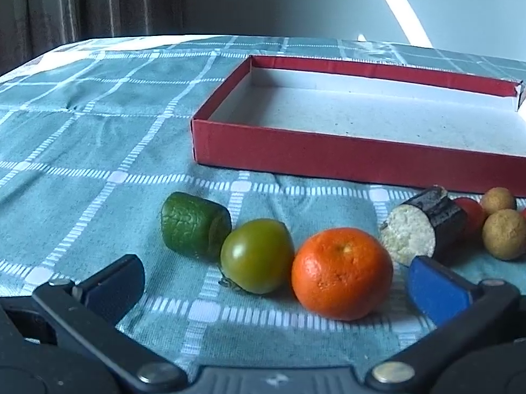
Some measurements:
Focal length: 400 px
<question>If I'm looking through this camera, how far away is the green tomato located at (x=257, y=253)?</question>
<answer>Around 17.0 cm.</answer>
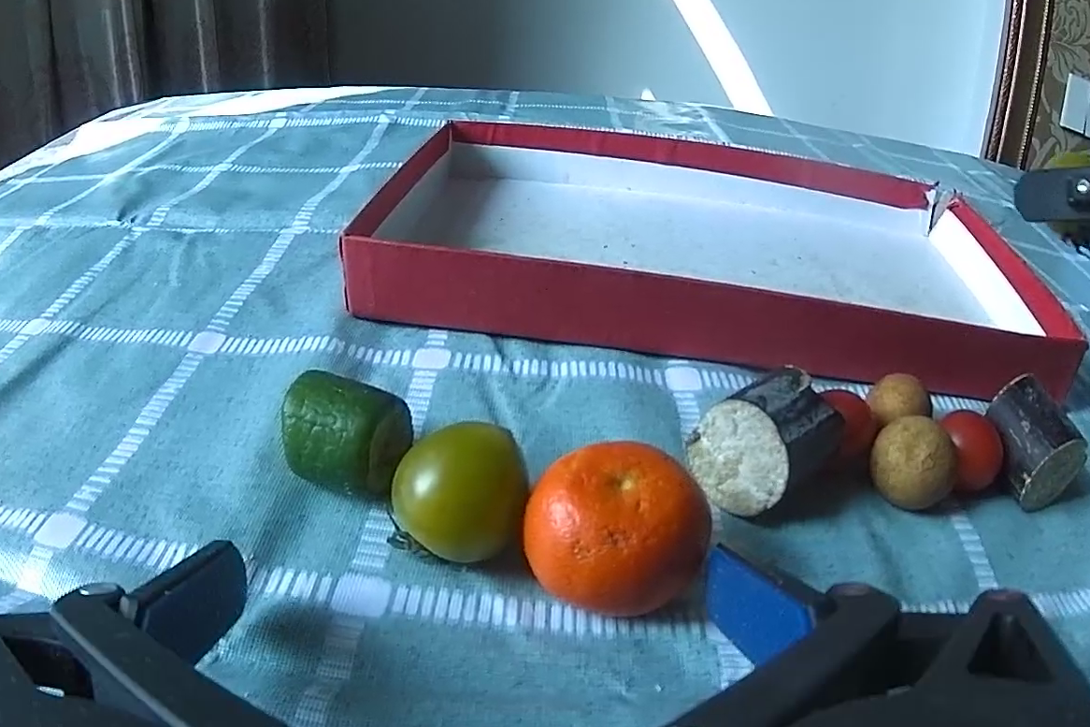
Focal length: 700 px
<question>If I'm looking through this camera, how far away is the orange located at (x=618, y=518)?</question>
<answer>Around 14.8 cm.</answer>
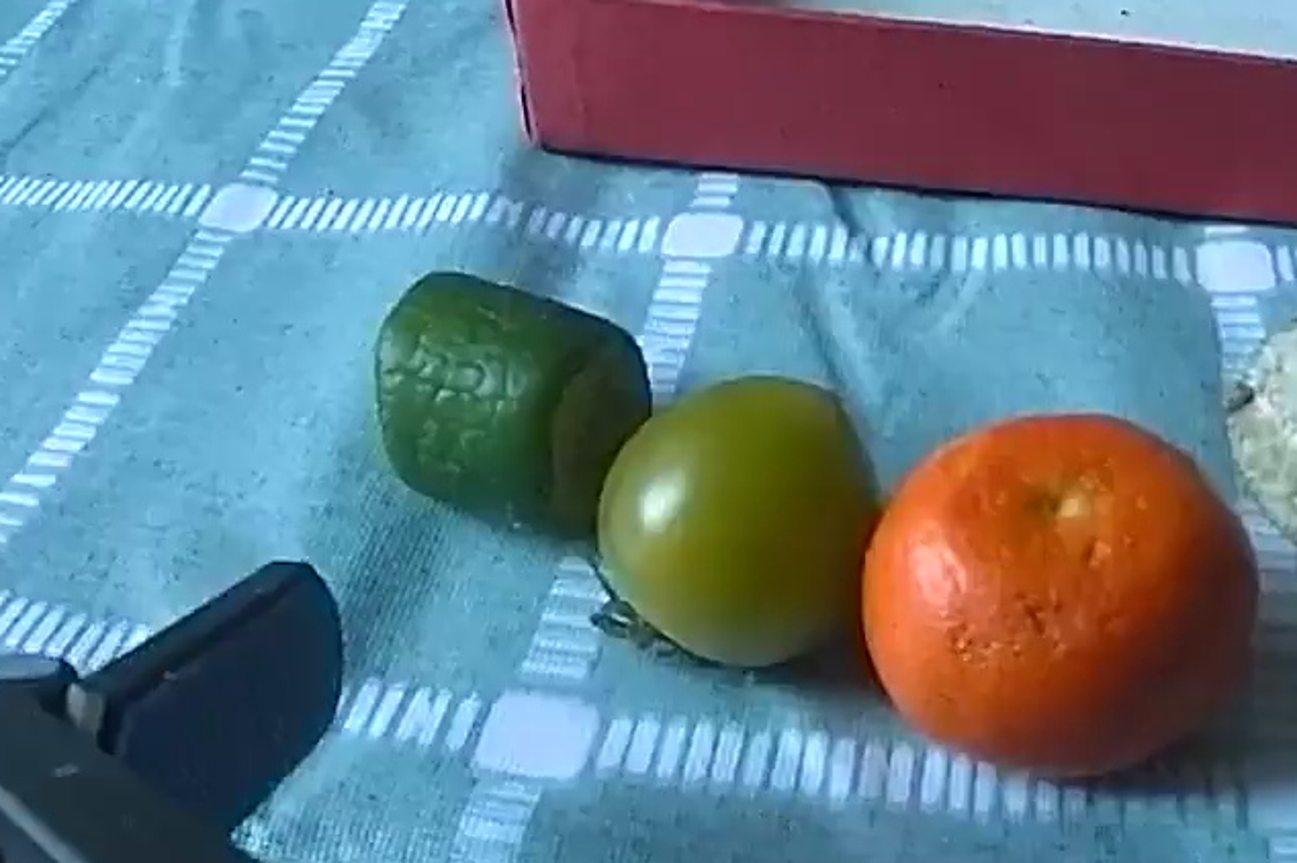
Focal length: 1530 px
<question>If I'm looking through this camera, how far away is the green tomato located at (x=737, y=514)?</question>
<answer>Around 17.0 cm.</answer>
